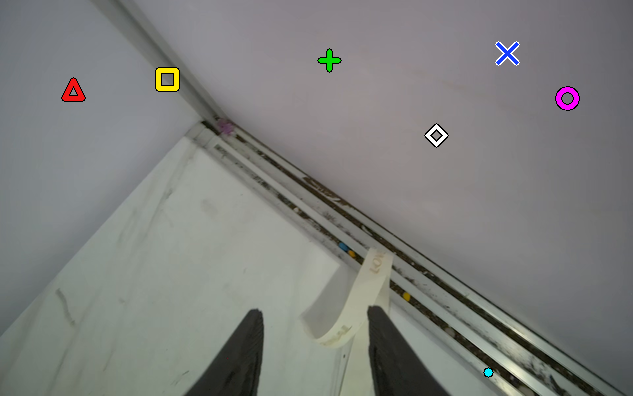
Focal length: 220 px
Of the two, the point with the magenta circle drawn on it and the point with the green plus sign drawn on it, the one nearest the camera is the point with the magenta circle drawn on it.
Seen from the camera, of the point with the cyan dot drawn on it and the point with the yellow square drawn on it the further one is the point with the yellow square drawn on it.
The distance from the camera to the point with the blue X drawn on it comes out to 69 mm.
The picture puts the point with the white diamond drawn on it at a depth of 115 mm.
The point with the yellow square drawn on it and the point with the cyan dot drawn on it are 513 mm apart.
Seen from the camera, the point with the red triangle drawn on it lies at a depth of 270 mm.
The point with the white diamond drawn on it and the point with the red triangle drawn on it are 398 mm apart.
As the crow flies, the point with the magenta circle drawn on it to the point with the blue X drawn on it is 22 mm.
